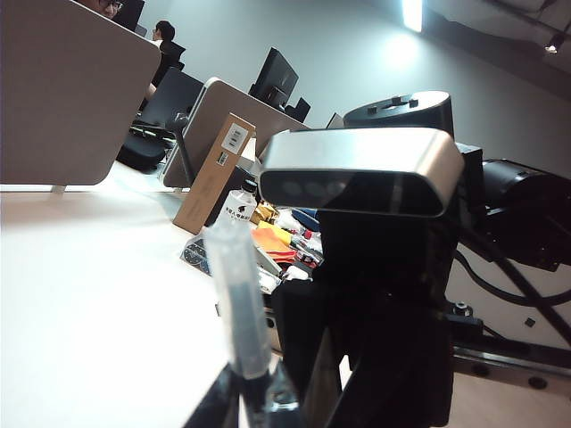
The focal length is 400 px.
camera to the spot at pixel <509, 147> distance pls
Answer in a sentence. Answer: The range from the camera to the spot at pixel <509, 147> is 407.4 cm.
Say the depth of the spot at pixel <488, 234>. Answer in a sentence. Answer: In camera coordinates, the spot at pixel <488, 234> has a depth of 24.9 cm.
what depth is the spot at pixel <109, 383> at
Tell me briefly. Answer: The spot at pixel <109, 383> sits 46.5 cm from the camera.
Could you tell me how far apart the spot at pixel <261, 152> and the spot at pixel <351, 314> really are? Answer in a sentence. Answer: The estimated distance from the spot at pixel <351, 314> to the spot at pixel <261, 152> is 125.1 cm.
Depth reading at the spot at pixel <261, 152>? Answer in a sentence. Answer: The spot at pixel <261, 152> appears at a camera distance of 140.1 cm.
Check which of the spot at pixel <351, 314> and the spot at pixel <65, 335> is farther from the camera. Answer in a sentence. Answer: Seen from the camera, of the spot at pixel <351, 314> and the spot at pixel <65, 335> the further one is the spot at pixel <65, 335>.
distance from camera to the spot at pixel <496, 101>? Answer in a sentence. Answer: Measured from the camera, the spot at pixel <496, 101> is 404.7 cm away.
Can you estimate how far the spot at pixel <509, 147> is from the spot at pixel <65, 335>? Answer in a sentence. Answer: In the real scene, the spot at pixel <65, 335> and the spot at pixel <509, 147> are separated by 441.1 cm, point to point.
